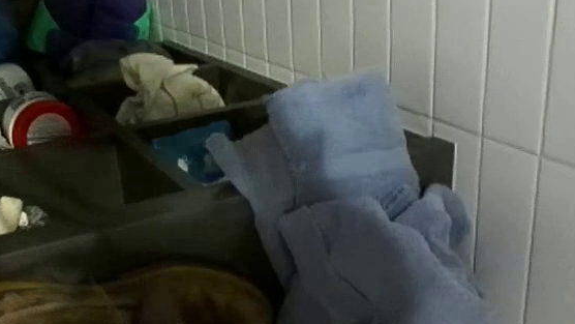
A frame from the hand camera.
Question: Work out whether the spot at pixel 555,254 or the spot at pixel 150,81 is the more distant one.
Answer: The spot at pixel 150,81.

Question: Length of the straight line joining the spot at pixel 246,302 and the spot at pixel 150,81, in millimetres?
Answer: About 582 mm apart.

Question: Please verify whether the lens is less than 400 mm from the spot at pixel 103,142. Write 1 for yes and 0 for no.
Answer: 0

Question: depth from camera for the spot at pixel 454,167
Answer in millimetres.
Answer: Maybe 789 mm.

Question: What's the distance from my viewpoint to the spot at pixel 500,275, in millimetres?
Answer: The camera is 762 mm from the spot at pixel 500,275.

